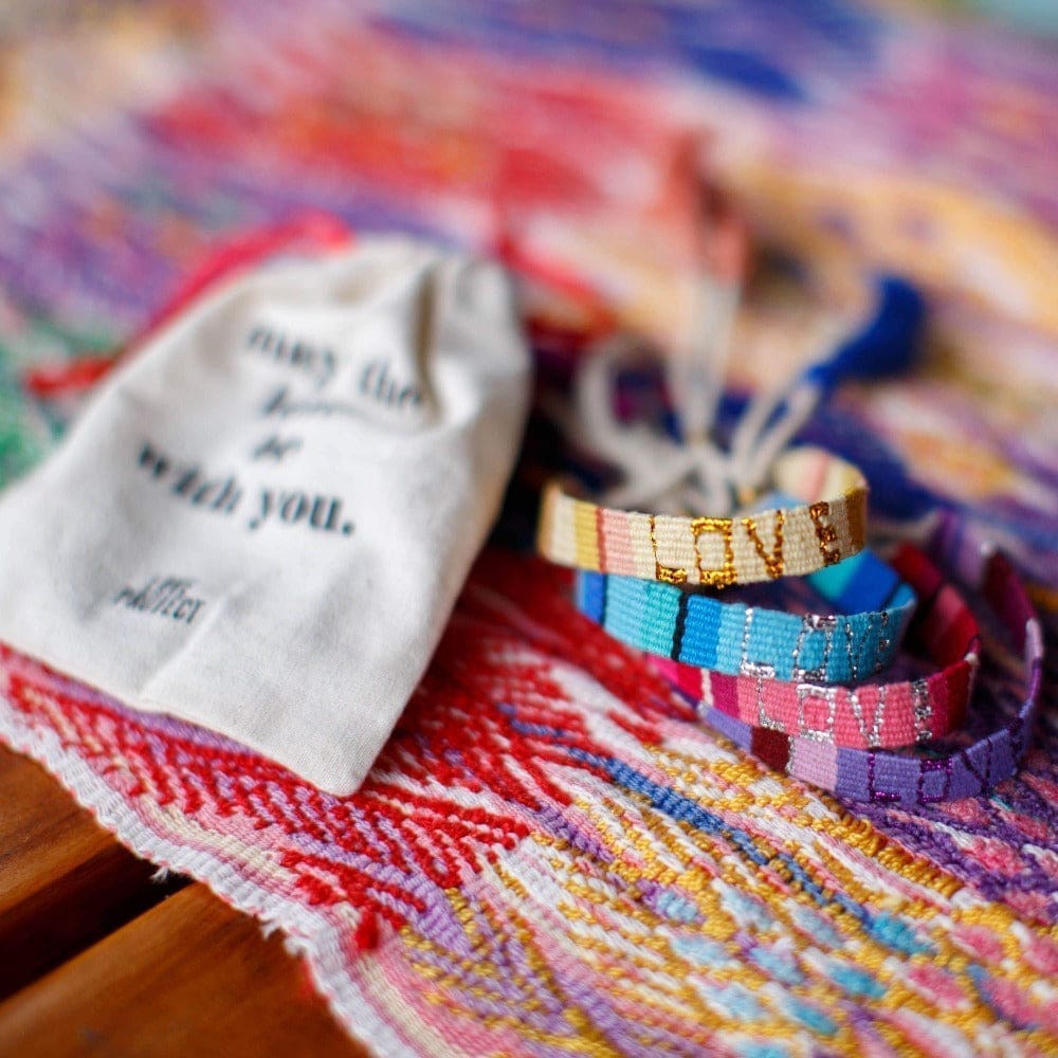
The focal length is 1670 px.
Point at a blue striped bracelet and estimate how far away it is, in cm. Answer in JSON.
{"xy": [762, 627], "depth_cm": 28.8}
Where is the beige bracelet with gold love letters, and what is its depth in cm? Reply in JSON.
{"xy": [715, 536], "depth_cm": 29.3}
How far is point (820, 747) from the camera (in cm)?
28.7
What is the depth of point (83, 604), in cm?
30.2
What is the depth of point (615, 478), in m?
0.363
